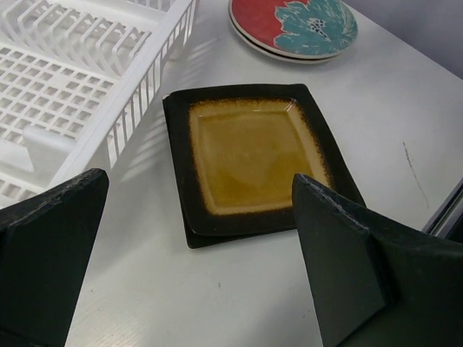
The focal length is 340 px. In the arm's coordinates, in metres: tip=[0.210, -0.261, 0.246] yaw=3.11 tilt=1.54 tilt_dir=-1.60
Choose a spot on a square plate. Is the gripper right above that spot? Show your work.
Square plate: at (249, 153)
Going straight down, the gripper lands at: (172, 301)
Offset right in the picture ≈ 0.080 m
Offset up in the picture ≈ 0.169 m
Picture right, in the arm's axes = (cos(yaw), sin(yaw)) = (cos(3.11), sin(3.11)) = (-1.000, 0.032)
Picture up, in the arm's axes = (-sin(yaw), cos(yaw)) = (-0.032, -1.000)
Move = offset right × picture right + offset up × picture up = 0.080 × (-1.000, 0.032) + 0.169 × (-0.032, -1.000) = (-0.085, -0.166) m
New position = tip + move = (0.210, -0.261) + (-0.085, -0.166) = (0.125, -0.427) m
Distance to move = √((-0.085)² + (-0.166)²) = 0.186 m
Lined up (within 0.02 m)? 0.186 ≥ 0.02, so no
